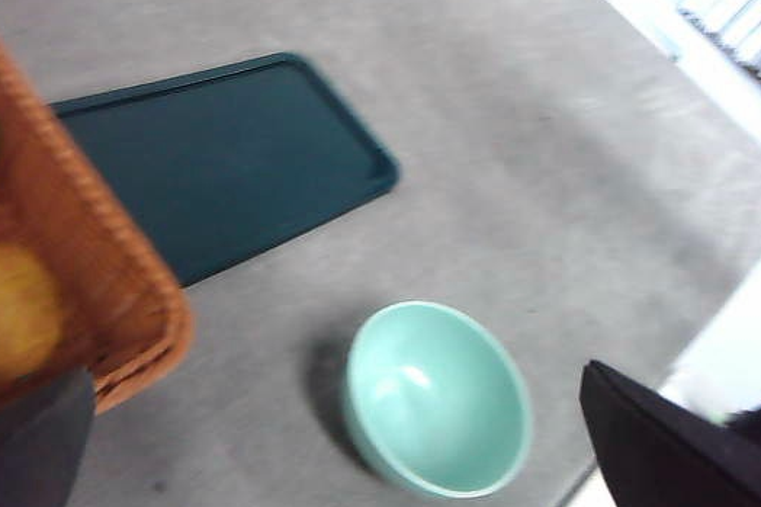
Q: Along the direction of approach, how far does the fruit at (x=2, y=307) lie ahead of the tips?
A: 0.183 metres.
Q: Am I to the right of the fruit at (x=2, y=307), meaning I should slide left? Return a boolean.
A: True
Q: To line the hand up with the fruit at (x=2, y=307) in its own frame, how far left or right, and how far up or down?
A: Left 0.166 metres / down 0.080 metres.
